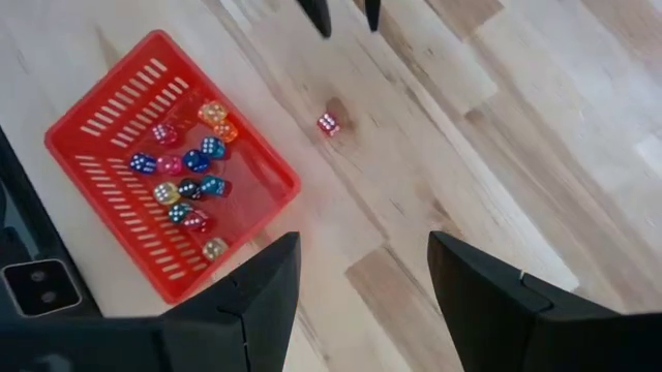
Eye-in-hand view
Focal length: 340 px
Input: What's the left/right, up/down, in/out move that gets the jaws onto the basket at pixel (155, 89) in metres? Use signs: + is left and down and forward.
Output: 0.15, -0.03, 0.17
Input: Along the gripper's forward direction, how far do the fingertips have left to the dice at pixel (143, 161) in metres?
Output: 0.16
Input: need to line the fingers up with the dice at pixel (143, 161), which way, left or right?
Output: left
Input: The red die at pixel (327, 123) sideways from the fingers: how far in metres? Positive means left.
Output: 0.02
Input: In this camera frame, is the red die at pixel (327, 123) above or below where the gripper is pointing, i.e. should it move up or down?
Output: up
